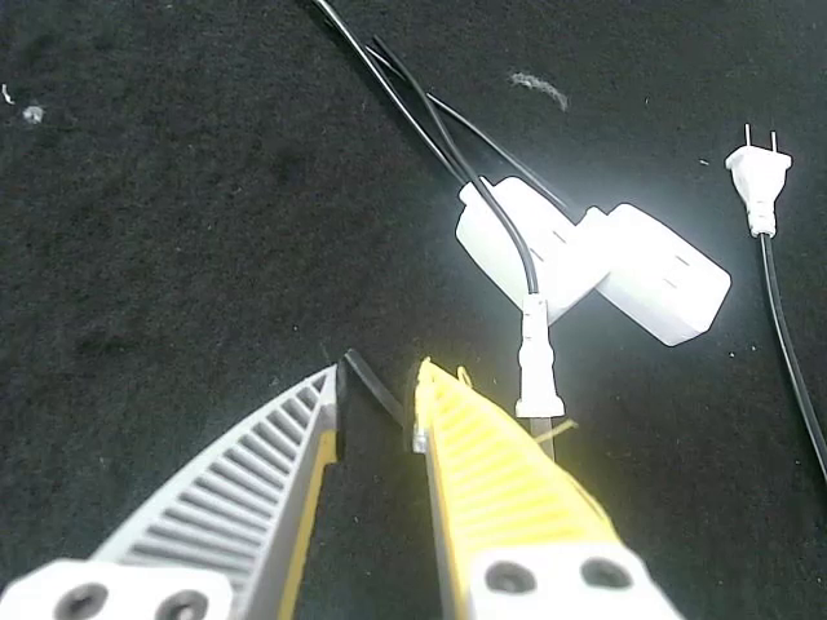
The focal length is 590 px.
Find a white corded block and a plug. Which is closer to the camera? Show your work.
White corded block: at (622, 252), depth ≈ 20.2 cm
Plug: at (538, 401), depth ≈ 17.1 cm
Depths: 17.1 < 20.2
Answer: plug
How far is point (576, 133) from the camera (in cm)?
24.3
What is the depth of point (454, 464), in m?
0.104
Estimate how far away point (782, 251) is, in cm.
24.3
